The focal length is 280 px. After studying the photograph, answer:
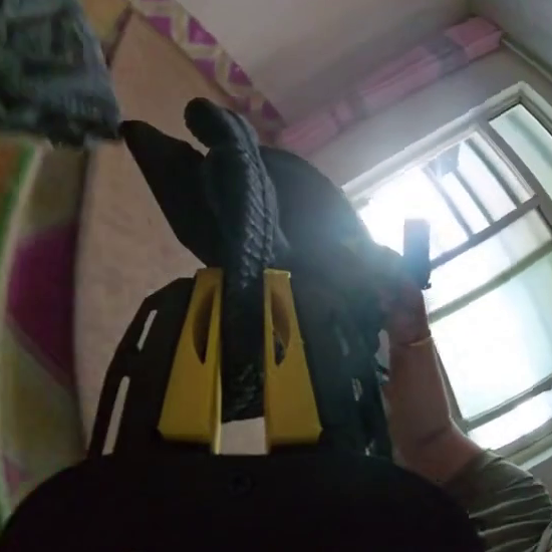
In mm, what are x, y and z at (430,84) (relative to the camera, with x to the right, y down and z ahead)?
(1484, -1752, 2090)

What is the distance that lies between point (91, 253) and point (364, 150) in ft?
8.194

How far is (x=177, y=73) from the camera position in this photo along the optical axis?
1.239 m

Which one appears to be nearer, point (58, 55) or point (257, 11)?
point (58, 55)

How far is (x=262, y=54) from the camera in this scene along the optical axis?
1942 mm

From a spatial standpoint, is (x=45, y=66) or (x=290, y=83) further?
(x=290, y=83)

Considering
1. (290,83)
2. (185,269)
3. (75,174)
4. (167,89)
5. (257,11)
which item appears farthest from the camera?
(290,83)

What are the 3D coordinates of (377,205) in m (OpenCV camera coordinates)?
(0.951, -0.647, 2.511)

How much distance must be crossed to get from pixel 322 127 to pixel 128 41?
6.245 ft

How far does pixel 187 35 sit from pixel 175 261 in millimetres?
2025

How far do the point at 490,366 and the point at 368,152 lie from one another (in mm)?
2040

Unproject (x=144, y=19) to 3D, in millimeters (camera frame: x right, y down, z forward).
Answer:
(-796, -1627, 1221)

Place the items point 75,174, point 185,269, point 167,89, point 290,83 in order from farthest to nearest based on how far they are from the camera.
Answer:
point 290,83
point 167,89
point 185,269
point 75,174

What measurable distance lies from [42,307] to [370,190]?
252.4cm

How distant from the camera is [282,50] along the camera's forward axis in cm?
194.8

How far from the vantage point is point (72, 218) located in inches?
15.55

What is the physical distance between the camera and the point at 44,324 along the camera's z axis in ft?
0.960

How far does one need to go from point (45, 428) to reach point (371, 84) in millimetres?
2928

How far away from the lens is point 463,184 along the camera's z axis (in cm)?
248.4

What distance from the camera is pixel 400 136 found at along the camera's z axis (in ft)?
7.264

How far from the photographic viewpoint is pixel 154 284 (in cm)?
50.2

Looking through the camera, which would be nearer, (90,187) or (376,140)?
(90,187)

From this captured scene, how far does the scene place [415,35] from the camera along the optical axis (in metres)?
1.958
